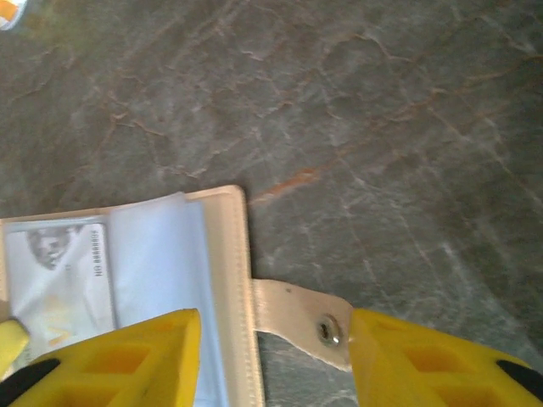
how far forward must the claw go to be level with the white VIP card at (57, 263) -> Roughly 7.4 centimetres.
Tell me the sideways offset of the white VIP card at (57, 263) relative to the end effector. -> 11.7 centimetres left.
